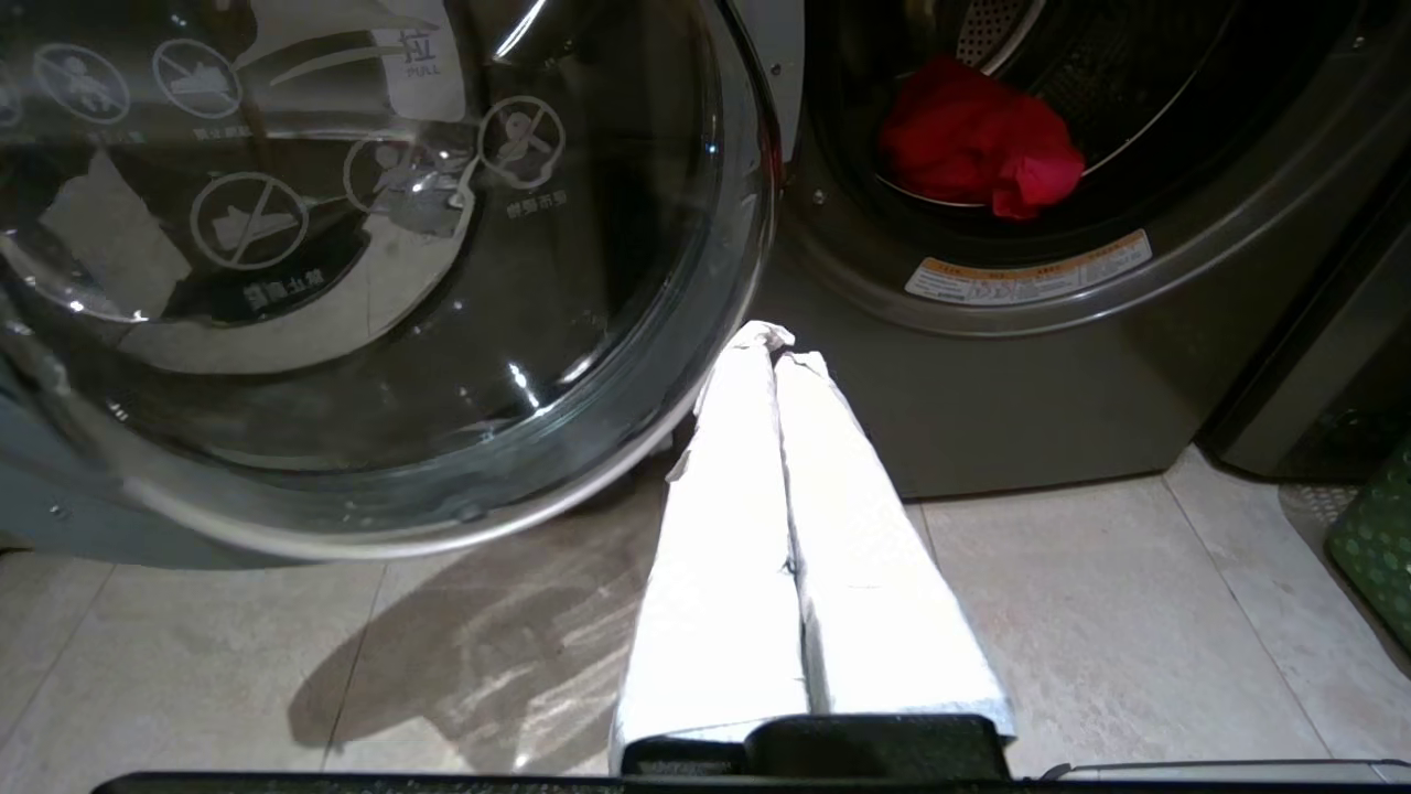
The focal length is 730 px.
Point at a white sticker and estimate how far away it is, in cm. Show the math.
Pixel: (948, 282)
Endpoints: (905, 289), (1151, 257)
Span in the image = sqrt((1151 - 905)^2 + (289 - 257)^2) = 248 px
Real span: about 24.1 cm
Distance = focal length * real span / span in the image = 730 * 24.1 / 248 = 70.9 cm
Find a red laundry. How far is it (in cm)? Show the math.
Pixel: (972, 141)
Endpoints: (957, 201), (1012, 88)
Span in the image = sqrt((1012 - 957)^2 + (201 - 88)^2) = 126 px
Real span: about 13.8 cm
Distance = focal length * real span / span in the image = 730 * 13.8 / 126 = 80.0 cm
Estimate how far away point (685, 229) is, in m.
0.487
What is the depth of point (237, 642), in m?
0.803
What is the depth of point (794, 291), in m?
0.658
